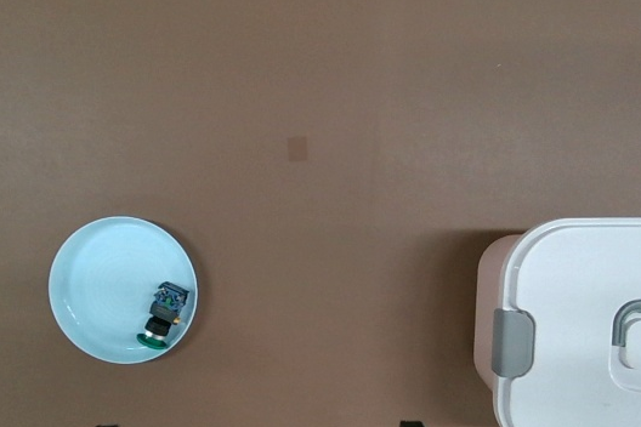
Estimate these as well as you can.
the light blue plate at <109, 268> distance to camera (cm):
59.5
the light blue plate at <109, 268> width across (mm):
185
